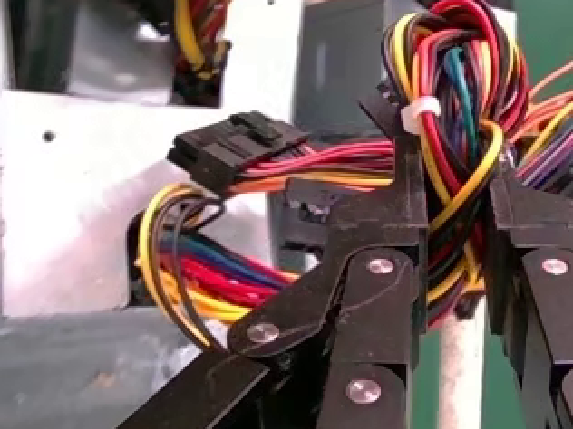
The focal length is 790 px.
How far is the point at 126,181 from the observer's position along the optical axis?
0.880 ft

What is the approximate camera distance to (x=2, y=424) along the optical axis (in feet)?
1.345

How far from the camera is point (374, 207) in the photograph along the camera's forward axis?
0.131 meters

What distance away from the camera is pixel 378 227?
0.410 feet

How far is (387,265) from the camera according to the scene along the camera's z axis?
0.370 feet

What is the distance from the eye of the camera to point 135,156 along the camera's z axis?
0.885 ft

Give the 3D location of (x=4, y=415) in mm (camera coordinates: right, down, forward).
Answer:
(-133, 96, 410)

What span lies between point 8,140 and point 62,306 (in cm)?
5.3

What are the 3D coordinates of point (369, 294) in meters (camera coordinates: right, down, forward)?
(0.011, 0.011, 0.107)

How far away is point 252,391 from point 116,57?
0.223 m

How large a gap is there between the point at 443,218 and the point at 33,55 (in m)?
0.233

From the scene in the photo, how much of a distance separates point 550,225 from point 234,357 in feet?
0.184

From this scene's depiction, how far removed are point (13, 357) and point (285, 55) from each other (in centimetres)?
21.0

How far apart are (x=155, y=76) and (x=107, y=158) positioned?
0.050m

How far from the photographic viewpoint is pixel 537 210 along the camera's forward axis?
0.420 feet

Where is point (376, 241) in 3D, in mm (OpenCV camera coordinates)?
(14, 4, 121)

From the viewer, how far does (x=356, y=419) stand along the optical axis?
8.5 centimetres

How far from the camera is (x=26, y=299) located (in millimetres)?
251
